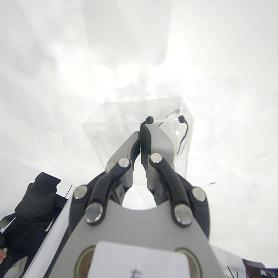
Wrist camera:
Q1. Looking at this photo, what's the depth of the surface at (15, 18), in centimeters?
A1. about 9.2 centimeters

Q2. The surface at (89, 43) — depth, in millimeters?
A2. about 99 millimeters

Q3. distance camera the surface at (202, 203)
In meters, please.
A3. about 0.067 meters

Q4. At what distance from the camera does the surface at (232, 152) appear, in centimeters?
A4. about 15.6 centimeters

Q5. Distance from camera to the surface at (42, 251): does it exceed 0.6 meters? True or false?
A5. false

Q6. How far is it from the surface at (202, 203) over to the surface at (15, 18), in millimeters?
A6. about 201 millimeters

